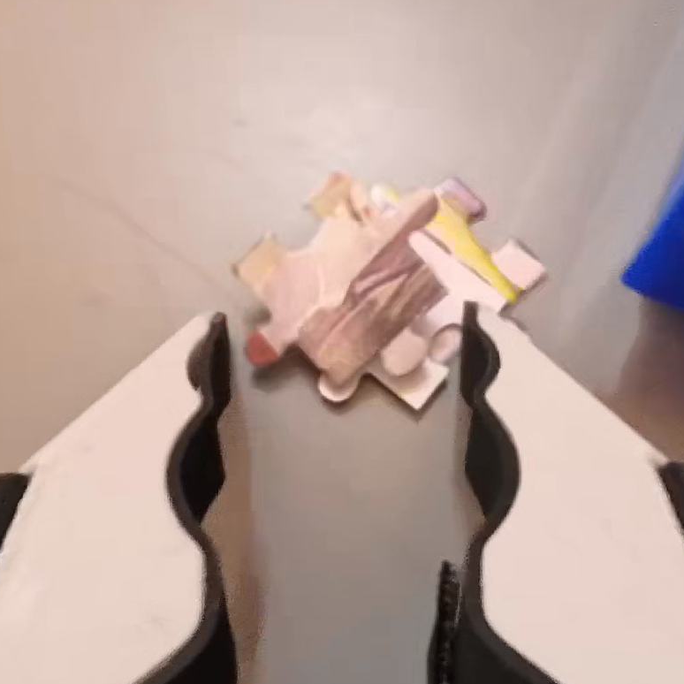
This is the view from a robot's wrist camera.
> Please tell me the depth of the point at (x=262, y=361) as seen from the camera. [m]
About 0.156 m.
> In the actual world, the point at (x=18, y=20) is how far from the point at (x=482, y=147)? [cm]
I'd say 11.8 cm.
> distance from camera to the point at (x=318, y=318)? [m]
Depth: 0.160 m.
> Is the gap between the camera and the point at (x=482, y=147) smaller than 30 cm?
Yes.
